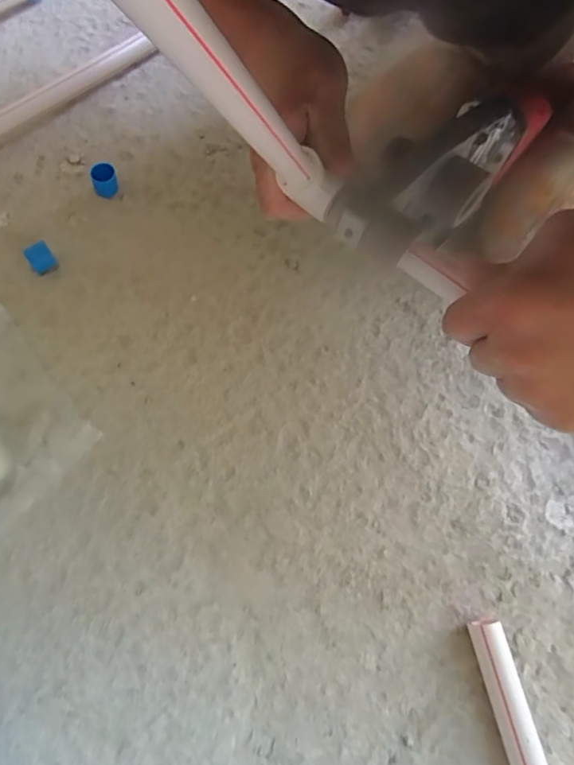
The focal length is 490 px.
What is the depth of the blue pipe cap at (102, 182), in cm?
45.8
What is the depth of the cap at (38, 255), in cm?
42.8
